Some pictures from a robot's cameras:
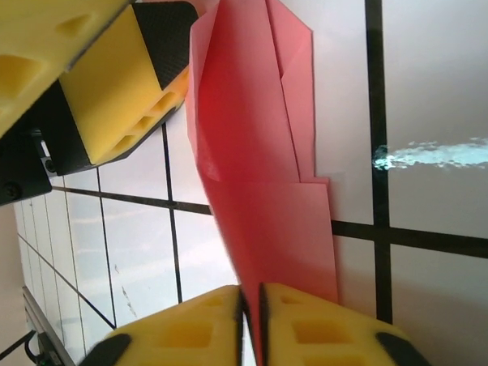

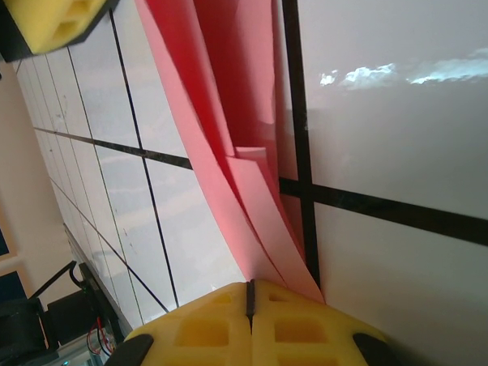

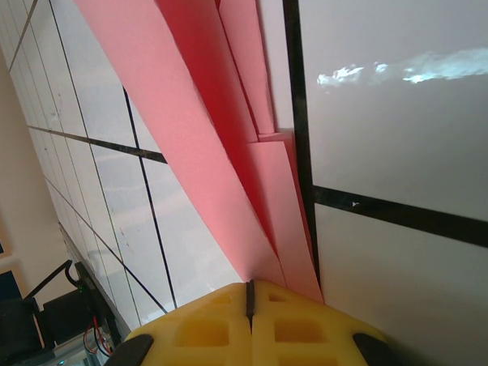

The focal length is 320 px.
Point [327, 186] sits 6 cm from the camera.
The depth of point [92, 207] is 29 cm.
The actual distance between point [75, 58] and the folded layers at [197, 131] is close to 15 cm.
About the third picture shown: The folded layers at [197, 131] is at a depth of 8 cm.
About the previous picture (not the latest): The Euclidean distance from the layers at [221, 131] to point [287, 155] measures 2 cm.
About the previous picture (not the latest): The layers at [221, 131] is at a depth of 8 cm.
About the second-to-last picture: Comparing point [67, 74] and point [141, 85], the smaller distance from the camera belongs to point [141, 85].
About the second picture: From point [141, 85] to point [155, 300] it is 15 cm.
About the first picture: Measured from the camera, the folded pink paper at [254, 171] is 10 cm away.
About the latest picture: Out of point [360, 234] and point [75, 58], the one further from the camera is point [75, 58].
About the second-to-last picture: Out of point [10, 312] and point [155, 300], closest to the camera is point [155, 300].
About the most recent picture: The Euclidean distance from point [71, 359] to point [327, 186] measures 51 cm.
